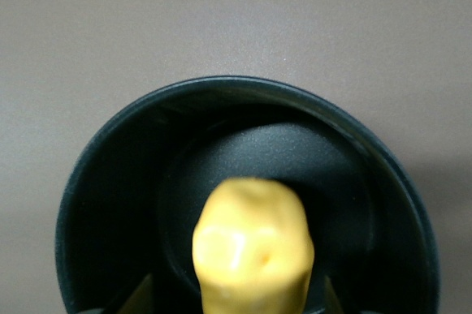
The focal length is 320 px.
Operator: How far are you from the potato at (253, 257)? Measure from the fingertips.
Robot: 1.3 inches
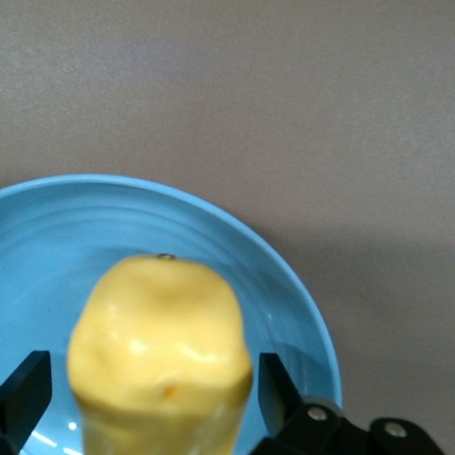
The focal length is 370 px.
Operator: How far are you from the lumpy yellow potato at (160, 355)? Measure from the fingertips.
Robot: 1.4 inches
